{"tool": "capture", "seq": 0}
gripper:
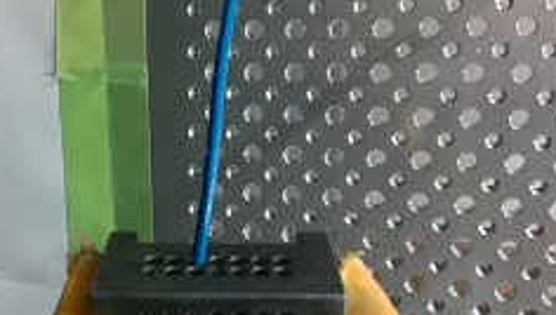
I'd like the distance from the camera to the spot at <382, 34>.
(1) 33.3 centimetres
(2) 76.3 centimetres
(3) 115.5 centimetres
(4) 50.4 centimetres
1
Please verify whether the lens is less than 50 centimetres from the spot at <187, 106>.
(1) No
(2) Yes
2
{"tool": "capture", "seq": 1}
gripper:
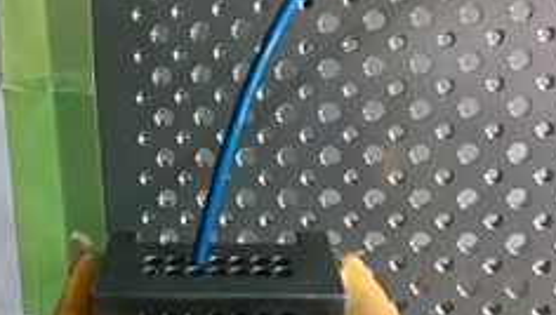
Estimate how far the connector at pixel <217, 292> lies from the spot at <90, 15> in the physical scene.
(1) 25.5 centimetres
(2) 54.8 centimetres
1
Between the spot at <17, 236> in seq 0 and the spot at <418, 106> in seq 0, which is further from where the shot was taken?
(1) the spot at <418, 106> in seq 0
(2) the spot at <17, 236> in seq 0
2
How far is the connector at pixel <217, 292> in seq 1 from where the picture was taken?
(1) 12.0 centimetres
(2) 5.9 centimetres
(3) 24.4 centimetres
1
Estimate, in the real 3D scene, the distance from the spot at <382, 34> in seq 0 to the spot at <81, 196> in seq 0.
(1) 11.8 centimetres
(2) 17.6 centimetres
2
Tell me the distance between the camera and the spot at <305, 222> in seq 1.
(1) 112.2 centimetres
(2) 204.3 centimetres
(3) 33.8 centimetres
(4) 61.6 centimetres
3
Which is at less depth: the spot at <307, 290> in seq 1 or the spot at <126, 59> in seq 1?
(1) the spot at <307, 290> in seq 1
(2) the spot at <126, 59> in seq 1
1
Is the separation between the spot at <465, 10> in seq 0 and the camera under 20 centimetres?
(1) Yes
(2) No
2
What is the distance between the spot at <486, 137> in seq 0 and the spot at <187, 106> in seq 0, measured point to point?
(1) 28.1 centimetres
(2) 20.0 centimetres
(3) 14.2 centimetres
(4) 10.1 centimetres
3
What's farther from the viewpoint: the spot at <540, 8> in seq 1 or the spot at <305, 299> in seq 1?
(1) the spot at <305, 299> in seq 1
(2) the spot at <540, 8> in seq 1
2
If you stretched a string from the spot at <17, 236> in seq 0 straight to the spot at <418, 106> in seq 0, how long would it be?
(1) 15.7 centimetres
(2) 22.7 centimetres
2
